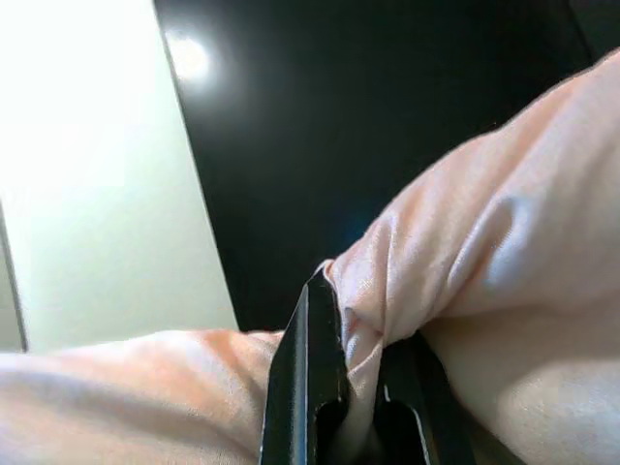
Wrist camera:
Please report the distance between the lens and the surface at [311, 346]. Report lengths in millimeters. 70
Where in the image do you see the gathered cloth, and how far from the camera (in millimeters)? [455, 262], 67 mm
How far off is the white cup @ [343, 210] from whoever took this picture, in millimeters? Not in the image
